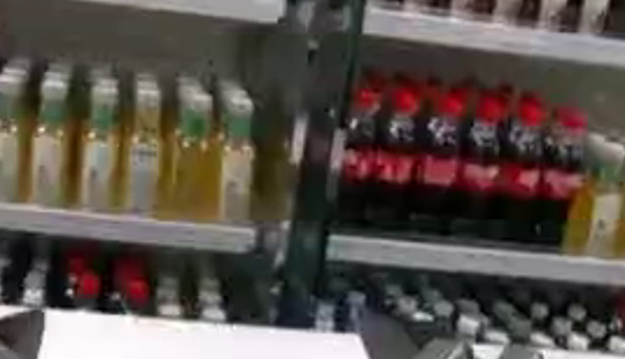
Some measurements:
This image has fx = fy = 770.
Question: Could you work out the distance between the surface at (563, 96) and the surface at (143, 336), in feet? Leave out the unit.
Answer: 4.1

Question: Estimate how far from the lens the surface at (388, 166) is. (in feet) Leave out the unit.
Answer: 4.2

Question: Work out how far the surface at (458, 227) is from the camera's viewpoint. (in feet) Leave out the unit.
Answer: 4.4

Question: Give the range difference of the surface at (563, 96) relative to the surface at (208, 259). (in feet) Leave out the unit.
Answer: 0.8

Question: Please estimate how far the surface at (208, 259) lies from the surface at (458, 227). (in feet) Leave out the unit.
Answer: 1.4

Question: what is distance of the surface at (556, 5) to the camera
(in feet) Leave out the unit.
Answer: 4.4

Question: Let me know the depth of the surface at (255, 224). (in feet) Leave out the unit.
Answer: 4.0

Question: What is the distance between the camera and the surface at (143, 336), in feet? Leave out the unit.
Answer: 2.1

